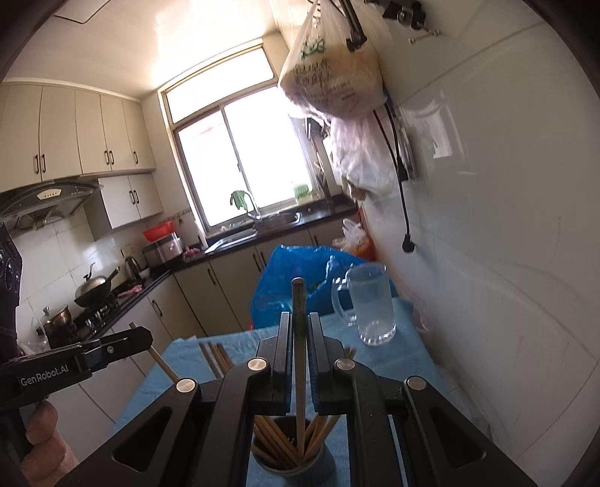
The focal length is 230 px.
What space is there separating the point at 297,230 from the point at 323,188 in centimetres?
55.9

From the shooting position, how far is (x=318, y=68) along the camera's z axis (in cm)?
34.8

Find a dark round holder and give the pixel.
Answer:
(290,463)

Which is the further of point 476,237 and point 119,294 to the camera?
point 119,294

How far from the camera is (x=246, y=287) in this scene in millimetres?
1614

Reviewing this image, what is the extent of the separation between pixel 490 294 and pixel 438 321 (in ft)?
0.93

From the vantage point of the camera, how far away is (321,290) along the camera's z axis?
0.64m

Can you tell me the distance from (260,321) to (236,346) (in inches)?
8.40

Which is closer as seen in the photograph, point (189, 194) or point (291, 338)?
point (291, 338)

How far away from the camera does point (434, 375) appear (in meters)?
0.30

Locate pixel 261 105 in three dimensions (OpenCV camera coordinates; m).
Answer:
(-0.310, -1.397, 1.731)

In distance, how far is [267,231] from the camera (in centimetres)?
154.6

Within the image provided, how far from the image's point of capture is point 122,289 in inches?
56.09

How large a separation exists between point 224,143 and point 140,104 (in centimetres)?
115.3

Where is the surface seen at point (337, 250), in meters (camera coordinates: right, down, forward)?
(0.149, -0.033, 0.819)

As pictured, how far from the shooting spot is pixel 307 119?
3.847 feet

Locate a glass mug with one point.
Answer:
[371, 304]

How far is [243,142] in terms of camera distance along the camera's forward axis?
1.86 metres

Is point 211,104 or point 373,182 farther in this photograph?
point 211,104
